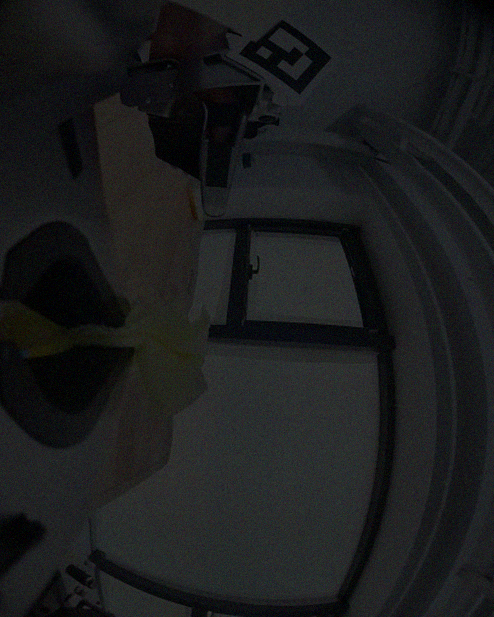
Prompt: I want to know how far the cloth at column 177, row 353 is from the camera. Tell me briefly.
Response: Somewhere near 98 millimetres.

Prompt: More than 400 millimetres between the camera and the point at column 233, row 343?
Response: Yes.

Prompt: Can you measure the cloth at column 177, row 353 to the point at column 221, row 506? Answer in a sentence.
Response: It comes to 1070 millimetres.

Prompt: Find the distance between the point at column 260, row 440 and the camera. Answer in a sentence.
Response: The point at column 260, row 440 sits about 772 millimetres away.

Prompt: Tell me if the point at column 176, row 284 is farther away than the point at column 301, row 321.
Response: No.

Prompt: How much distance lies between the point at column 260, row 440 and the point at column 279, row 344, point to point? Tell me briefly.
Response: About 507 millimetres, straight-line.

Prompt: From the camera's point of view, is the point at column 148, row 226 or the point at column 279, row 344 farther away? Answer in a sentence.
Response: The point at column 279, row 344 is further away.

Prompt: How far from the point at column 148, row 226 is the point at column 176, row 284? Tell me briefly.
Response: 218 millimetres or so.

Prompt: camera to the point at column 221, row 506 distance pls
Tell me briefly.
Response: 591 millimetres, roughly.

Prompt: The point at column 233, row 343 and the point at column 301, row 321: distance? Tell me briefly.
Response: Somewhere around 422 millimetres.

